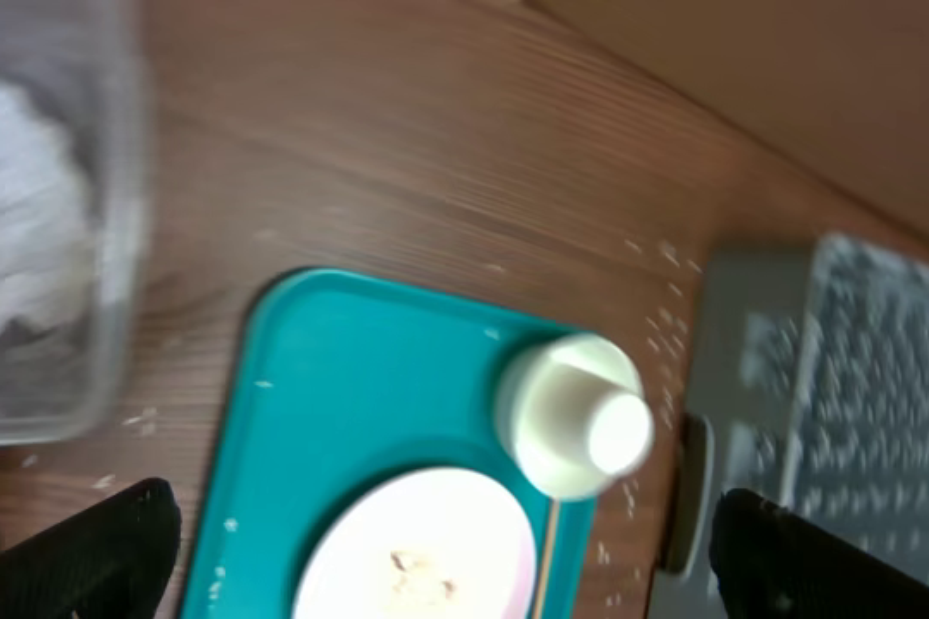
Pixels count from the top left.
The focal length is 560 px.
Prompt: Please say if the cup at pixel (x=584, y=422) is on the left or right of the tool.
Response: right

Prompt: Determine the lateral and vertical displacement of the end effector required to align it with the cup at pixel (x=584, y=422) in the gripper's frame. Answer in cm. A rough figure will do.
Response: 9 right and 15 down

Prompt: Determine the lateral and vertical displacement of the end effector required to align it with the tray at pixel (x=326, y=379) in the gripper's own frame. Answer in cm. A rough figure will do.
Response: 8 left and 13 down

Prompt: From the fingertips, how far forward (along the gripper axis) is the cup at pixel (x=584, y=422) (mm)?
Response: 225

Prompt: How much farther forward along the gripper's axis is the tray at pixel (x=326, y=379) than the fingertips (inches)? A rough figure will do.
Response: 9

